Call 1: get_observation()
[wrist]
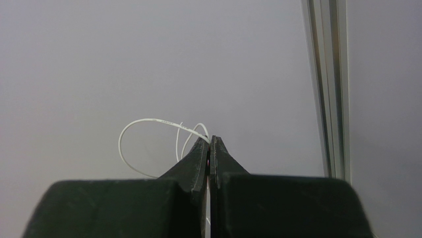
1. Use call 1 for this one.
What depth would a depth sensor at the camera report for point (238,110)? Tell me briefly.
From the lens, point (238,110) is about 11.0 inches away.
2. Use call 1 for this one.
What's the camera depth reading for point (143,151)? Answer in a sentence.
Relative to the camera, point (143,151) sits at a depth of 10.5 inches.
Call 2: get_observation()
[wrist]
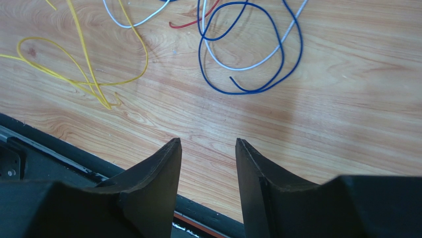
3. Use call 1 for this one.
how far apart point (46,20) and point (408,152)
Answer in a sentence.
In the real scene, point (46,20) and point (408,152) are separated by 15.2 inches, point to point.
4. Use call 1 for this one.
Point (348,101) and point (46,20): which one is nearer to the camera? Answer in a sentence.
Between point (348,101) and point (46,20), the lens is nearest to point (46,20).
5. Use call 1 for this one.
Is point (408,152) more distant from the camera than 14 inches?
No.
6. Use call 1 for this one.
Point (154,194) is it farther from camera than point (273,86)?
No.
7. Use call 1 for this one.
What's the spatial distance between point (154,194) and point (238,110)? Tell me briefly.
The Euclidean distance from point (154,194) to point (238,110) measures 10.0 inches.
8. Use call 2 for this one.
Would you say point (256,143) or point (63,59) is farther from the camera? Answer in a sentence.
Of point (256,143) and point (63,59), the camera is farther from point (63,59).
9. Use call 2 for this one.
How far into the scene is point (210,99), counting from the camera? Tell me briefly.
Point (210,99) appears at a camera distance of 8.9 inches.
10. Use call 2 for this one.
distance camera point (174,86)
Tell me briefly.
The picture puts point (174,86) at a depth of 9.3 inches.
